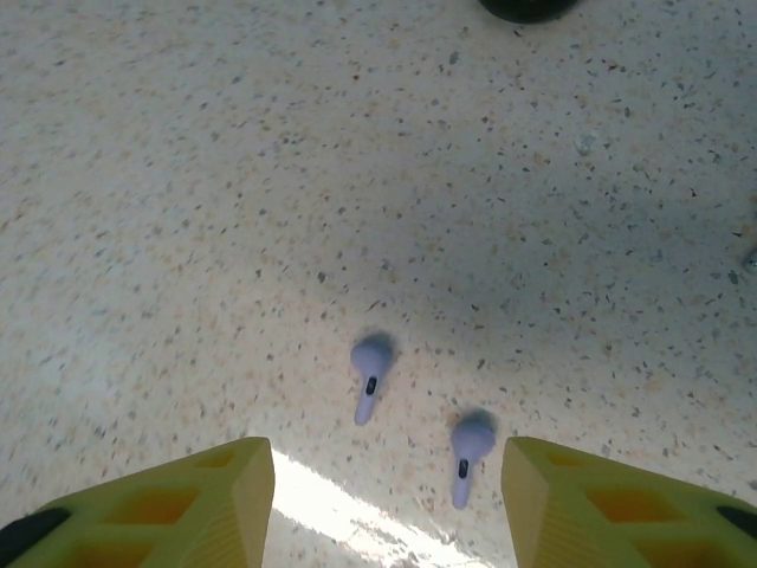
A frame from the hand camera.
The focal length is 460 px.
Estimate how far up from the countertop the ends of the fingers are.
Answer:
About 9.1 cm.
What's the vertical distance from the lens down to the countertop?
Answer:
About 18.5 cm.
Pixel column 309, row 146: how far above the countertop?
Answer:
About 0.0 cm.
